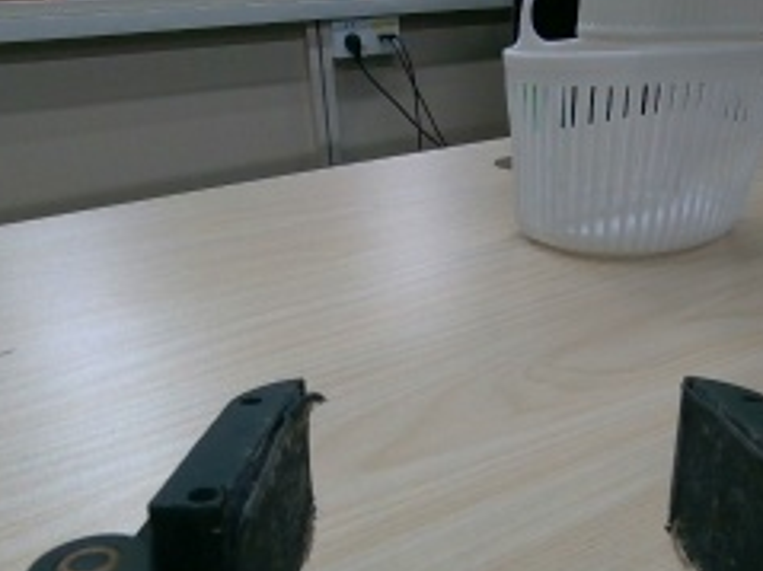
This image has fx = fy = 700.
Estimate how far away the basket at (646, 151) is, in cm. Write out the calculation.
Actual size ≈ 12.4 cm
Edges: (511, 118), (757, 158)
Size in pixels = √((757 − 511)² + (158 − 118)²) = 249 px
Depth = focal length × actual size / size in pixels = 700 × 12.4 / 249 = 34.9 cm
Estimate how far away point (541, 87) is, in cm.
32.2
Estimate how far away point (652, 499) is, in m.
0.197
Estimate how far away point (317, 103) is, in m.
1.666
